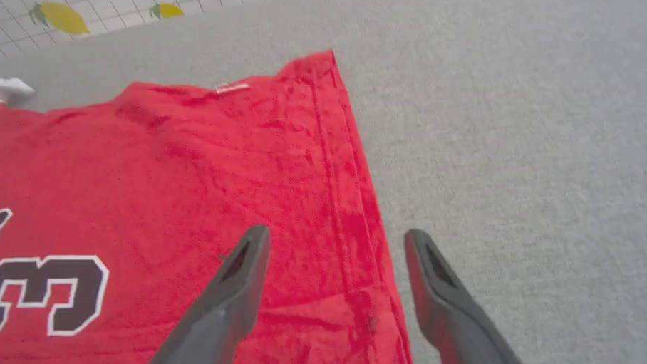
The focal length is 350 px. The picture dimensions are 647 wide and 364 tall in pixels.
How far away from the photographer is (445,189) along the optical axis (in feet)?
0.623

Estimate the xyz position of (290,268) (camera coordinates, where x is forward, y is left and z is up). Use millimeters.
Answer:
(173, 16, -43)

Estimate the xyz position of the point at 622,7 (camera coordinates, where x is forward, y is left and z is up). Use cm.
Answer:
(28.3, -24.3, 14.2)

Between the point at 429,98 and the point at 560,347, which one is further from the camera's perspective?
the point at 429,98

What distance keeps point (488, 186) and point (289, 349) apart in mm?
131

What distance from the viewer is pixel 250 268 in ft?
0.292

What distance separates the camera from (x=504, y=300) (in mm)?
155

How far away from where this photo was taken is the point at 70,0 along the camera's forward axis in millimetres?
825

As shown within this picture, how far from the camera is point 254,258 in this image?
0.093 meters

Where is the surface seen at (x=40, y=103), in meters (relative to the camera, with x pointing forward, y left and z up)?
(0.304, 0.246, 0.068)

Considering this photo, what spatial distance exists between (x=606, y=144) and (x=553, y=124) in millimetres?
30

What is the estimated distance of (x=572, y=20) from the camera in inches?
10.83

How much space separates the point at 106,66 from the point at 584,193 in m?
0.386

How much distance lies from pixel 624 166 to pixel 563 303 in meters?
0.093

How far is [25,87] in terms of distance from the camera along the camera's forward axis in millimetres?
320

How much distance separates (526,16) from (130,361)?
14.04 inches

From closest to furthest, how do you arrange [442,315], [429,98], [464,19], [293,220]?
[442,315]
[293,220]
[429,98]
[464,19]

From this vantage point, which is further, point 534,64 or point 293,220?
point 534,64

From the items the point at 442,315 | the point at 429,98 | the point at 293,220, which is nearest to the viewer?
the point at 442,315

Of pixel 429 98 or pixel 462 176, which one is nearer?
pixel 462 176

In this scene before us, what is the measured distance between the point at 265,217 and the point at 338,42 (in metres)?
0.174

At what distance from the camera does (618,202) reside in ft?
0.576

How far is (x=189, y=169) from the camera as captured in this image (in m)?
0.221
